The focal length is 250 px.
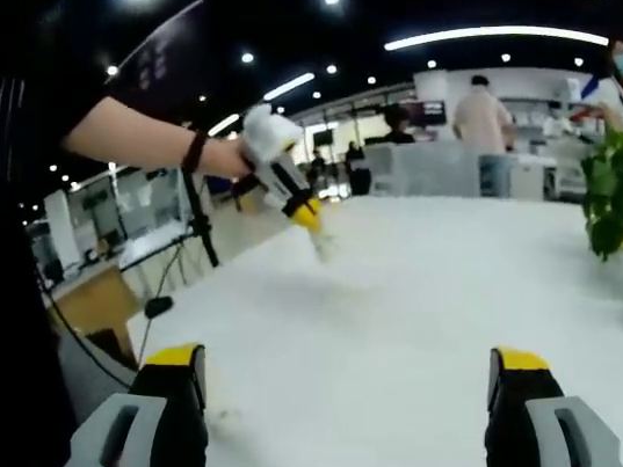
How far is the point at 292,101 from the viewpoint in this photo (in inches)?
215.81

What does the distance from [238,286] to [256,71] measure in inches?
173.96

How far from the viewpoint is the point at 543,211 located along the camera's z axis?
23.11 inches

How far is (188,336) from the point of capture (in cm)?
43.5

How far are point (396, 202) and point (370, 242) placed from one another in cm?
47.7

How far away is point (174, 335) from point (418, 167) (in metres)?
1.16

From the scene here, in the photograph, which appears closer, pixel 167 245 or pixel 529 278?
pixel 529 278

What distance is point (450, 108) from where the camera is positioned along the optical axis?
149.55 inches

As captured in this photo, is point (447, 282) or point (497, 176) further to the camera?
point (497, 176)

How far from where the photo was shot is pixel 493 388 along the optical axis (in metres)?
0.06

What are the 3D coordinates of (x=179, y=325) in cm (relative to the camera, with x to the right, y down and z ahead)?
(-31.2, 20.5, 48.2)

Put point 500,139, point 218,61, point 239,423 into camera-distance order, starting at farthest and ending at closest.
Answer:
point 218,61
point 500,139
point 239,423

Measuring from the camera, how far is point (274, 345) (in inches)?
14.68

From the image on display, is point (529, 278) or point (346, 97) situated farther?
point (346, 97)

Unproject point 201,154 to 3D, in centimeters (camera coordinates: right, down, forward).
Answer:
(-16.6, -11.6, 32.7)

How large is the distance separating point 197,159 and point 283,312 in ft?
1.03

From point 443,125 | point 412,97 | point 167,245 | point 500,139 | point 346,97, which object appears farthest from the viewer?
point 346,97

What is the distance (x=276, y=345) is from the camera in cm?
37.1

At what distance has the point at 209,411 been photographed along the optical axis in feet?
0.83

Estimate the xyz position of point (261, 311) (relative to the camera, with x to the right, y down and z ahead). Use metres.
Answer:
(-0.105, 0.157, 0.479)

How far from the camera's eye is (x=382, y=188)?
7.899 feet

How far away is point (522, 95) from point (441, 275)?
16.184 feet

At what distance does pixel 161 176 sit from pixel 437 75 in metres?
6.64
